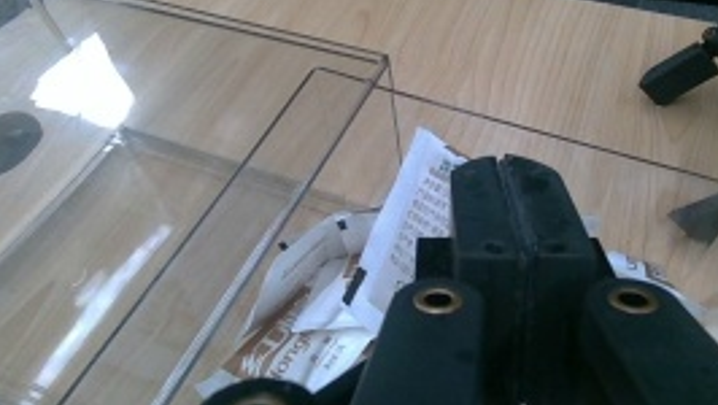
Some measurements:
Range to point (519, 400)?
8.2 centimetres
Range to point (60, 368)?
28.6 centimetres
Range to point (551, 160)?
20.4 centimetres
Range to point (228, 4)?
43.6 centimetres
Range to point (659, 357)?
5.9 centimetres
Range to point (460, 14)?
39.9 centimetres
